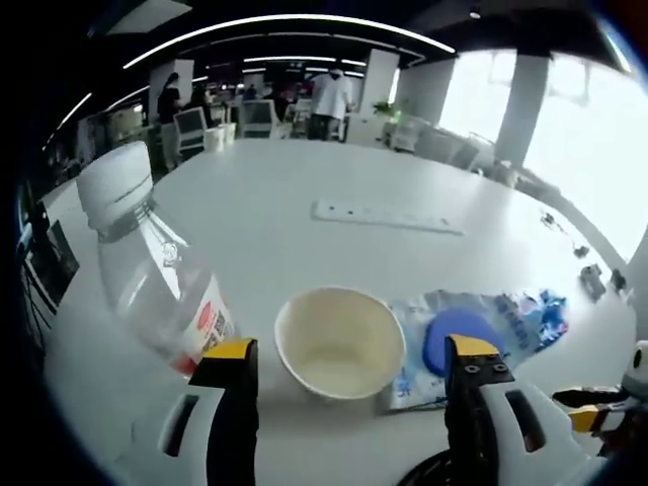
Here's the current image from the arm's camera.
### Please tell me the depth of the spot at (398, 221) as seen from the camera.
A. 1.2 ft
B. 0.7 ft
A.

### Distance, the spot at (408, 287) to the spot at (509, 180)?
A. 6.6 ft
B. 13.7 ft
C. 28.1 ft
A.

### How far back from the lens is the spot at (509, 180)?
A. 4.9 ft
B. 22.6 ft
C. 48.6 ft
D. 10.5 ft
A.

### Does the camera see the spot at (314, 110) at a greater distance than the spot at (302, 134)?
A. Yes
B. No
B.

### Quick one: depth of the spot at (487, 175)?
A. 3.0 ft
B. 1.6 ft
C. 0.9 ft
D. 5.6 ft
D.

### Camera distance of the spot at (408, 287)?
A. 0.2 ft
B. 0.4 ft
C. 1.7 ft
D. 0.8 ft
D.

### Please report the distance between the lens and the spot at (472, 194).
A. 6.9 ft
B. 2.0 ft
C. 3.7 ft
B.

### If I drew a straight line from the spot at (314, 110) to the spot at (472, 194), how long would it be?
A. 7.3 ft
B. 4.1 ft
A.

